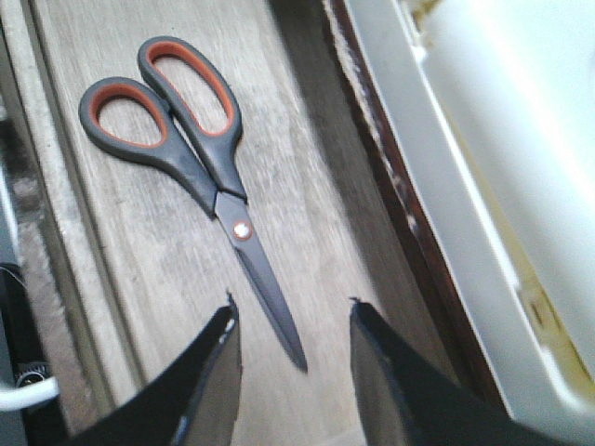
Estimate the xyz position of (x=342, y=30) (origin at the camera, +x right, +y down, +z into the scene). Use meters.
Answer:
(0.017, -0.074, 0.184)

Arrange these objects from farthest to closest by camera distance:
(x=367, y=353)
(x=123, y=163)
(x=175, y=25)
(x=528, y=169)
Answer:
(x=175, y=25) > (x=123, y=163) > (x=528, y=169) > (x=367, y=353)

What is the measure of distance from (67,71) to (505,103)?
22.6cm

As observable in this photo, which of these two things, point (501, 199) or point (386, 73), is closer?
point (501, 199)

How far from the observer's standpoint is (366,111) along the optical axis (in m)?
0.183

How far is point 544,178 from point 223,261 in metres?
0.167

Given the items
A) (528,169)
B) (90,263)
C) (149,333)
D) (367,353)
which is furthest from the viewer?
(149,333)

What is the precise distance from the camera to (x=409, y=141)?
0.165 metres

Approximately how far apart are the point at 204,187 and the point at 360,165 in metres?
0.095

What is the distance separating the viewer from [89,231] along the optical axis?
209mm

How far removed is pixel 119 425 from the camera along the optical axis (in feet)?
0.222

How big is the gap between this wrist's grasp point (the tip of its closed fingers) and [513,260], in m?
0.073

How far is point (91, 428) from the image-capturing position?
0.067m

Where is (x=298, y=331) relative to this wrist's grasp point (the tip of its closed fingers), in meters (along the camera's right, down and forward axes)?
(-0.002, 0.032, 0.129)

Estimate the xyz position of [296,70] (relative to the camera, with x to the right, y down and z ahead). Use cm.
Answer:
(-0.3, -9.0, 28.7)

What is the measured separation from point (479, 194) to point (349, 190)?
0.132 meters

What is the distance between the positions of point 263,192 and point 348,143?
0.063 meters

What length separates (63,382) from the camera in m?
0.156

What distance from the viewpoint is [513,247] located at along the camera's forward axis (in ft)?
0.465

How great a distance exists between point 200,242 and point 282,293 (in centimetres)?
5.2

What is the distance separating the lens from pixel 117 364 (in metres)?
0.180

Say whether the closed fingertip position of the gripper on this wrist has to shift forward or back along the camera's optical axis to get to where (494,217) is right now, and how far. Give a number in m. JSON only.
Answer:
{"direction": "forward", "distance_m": 0.027}

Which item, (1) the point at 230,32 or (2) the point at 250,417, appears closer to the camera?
(2) the point at 250,417

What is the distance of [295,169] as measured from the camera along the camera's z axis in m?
0.271

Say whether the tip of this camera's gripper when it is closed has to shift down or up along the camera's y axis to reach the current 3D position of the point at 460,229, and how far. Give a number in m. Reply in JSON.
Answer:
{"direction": "up", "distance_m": 0.026}

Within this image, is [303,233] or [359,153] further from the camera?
[359,153]

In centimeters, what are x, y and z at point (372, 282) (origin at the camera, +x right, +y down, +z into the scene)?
(4.1, 4.0, 26.3)
